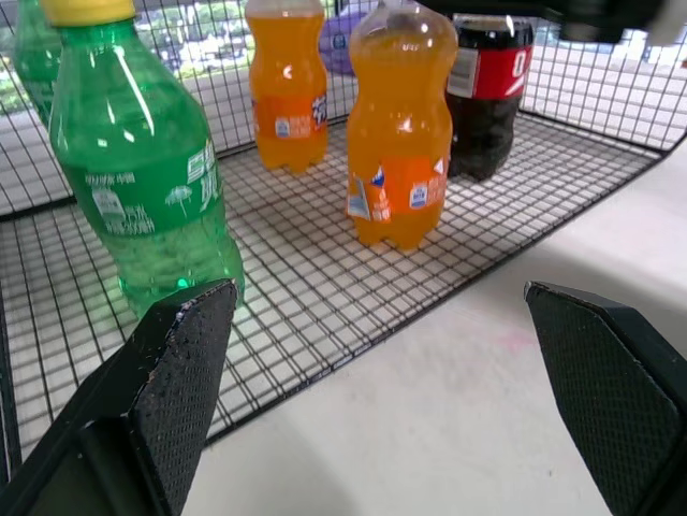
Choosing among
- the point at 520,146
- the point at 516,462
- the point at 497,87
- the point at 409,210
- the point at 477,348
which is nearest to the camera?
the point at 516,462

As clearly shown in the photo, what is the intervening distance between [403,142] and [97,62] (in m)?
0.145

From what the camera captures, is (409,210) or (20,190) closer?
(409,210)

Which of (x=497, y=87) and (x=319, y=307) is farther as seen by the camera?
(x=497, y=87)

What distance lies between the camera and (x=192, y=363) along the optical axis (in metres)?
0.075

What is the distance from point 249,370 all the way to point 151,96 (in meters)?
0.127

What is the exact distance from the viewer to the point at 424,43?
20.8cm

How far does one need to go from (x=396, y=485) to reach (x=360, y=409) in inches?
1.39

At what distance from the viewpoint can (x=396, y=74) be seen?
0.712 ft

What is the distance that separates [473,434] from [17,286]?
0.274m

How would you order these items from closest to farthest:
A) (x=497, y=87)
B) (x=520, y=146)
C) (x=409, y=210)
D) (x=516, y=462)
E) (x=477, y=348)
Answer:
1. (x=516, y=462)
2. (x=477, y=348)
3. (x=409, y=210)
4. (x=497, y=87)
5. (x=520, y=146)

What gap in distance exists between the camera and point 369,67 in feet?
0.721

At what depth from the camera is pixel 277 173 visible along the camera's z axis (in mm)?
361

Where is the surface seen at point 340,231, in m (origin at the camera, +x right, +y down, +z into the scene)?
(-0.001, -0.019, 0.293)

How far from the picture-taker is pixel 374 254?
272 millimetres

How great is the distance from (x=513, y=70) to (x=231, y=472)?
0.966 ft

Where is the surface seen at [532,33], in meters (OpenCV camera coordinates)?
(0.132, -0.157, 0.290)

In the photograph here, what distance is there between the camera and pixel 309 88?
0.320 meters

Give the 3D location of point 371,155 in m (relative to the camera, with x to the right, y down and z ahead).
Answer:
(0.017, -0.058, 0.237)

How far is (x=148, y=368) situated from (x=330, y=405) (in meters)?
0.136

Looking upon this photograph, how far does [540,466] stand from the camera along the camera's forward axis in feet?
0.531

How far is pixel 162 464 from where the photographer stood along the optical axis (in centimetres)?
6.4
